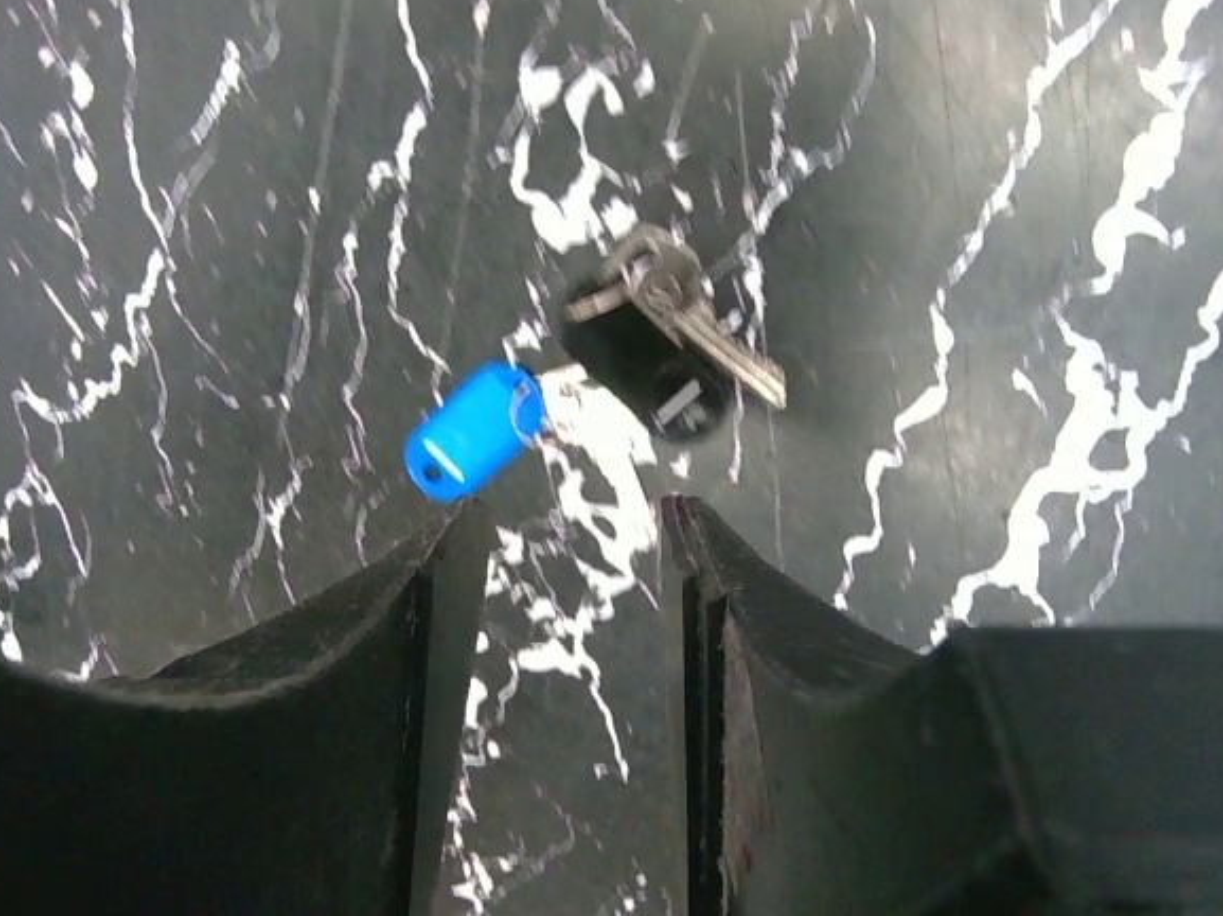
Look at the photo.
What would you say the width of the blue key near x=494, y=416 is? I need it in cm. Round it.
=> 2 cm
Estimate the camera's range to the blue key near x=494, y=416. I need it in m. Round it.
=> 0.22 m
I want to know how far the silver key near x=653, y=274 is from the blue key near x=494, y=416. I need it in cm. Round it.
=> 6 cm
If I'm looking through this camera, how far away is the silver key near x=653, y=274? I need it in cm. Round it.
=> 20 cm
